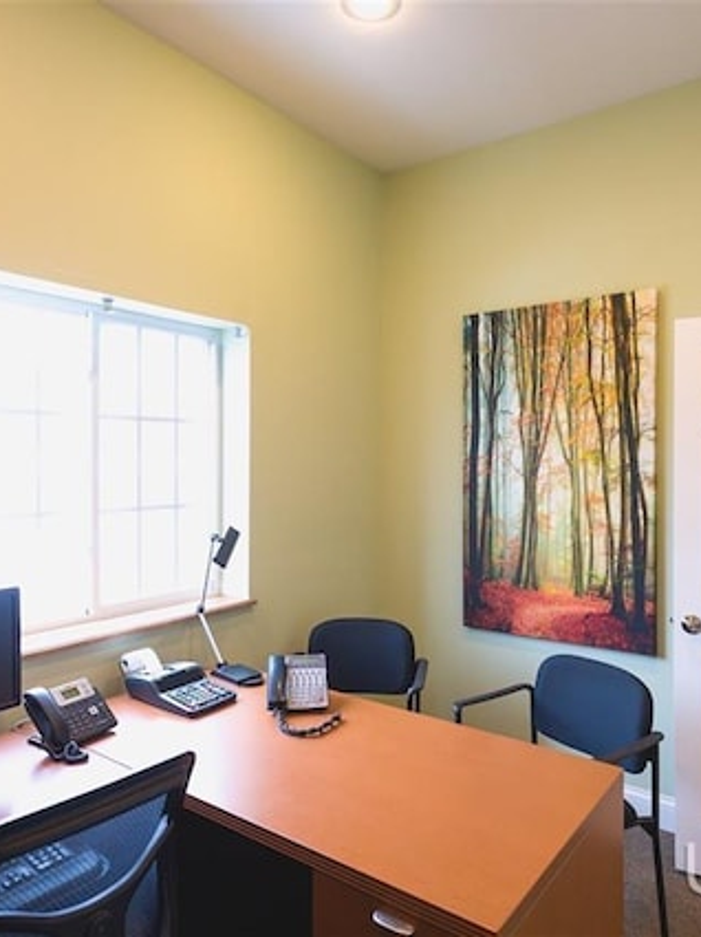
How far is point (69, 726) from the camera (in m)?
1.833
